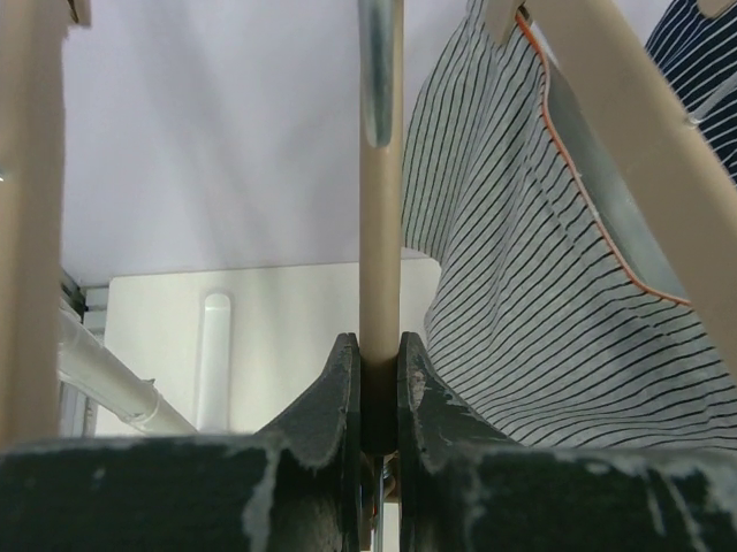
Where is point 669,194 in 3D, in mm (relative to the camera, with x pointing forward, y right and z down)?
(156, 97, -26)

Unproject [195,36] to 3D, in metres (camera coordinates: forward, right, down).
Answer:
(0.349, -0.120, -0.167)

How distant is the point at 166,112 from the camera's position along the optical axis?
404 millimetres

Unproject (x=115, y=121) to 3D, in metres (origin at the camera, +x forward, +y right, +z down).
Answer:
(0.405, -0.202, -0.124)

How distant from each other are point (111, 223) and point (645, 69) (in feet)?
1.657

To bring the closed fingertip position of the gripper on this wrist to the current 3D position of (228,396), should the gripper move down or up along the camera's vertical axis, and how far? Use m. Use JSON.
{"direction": "down", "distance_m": 0.114}

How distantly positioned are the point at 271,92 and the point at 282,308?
0.286m

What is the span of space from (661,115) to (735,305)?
6.5 centimetres

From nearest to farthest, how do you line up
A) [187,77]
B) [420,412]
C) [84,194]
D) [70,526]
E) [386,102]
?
[70,526] < [420,412] < [386,102] < [187,77] < [84,194]

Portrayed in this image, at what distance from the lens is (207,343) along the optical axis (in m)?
0.576

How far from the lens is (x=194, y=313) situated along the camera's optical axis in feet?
1.964

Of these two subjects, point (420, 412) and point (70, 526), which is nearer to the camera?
point (70, 526)

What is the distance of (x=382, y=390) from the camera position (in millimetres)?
117

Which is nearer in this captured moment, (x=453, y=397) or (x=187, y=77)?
(x=453, y=397)

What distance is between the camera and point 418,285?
2.140 feet

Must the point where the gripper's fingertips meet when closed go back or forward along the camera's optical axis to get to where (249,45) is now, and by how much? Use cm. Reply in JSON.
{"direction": "forward", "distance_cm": 21.1}

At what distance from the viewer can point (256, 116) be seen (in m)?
0.421

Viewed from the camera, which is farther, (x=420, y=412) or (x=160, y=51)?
(x=160, y=51)

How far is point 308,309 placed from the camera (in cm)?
61.8

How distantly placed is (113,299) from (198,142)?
26.4 cm

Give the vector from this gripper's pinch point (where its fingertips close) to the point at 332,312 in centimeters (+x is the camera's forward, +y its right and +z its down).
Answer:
(47.1, -4.9, 2.6)

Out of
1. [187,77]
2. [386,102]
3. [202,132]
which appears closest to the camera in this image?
[386,102]

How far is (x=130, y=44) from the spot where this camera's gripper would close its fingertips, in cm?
31.6

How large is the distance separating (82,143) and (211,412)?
29.0 cm

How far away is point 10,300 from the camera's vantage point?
0.389ft

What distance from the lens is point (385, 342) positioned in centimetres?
11.9

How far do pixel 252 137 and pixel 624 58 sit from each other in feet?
1.105
